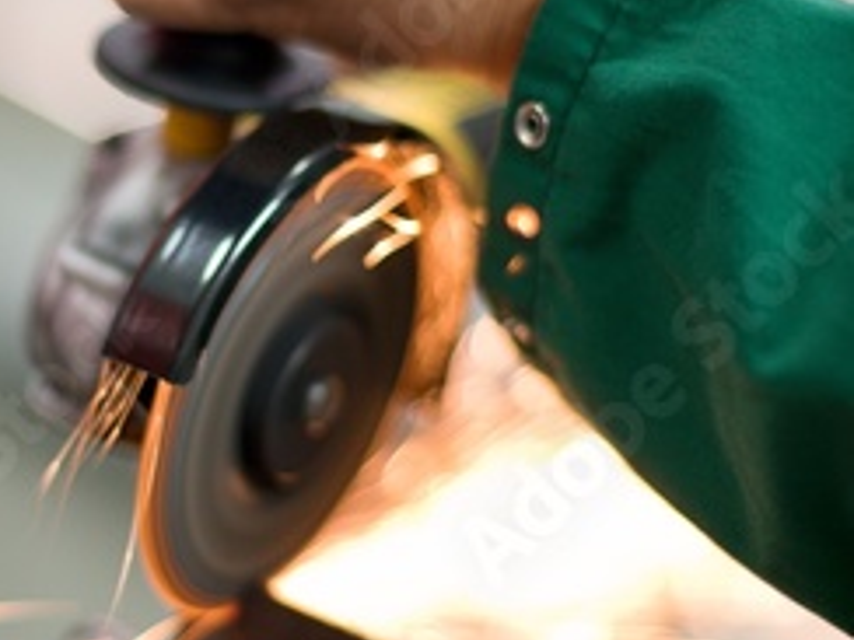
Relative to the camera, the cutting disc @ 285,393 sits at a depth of 87.9 centimetres.
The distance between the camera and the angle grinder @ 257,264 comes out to 84.6 centimetres.
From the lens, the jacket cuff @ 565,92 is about 87.0 centimetres away.
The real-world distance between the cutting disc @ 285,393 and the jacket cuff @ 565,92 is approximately 9.4 centimetres.
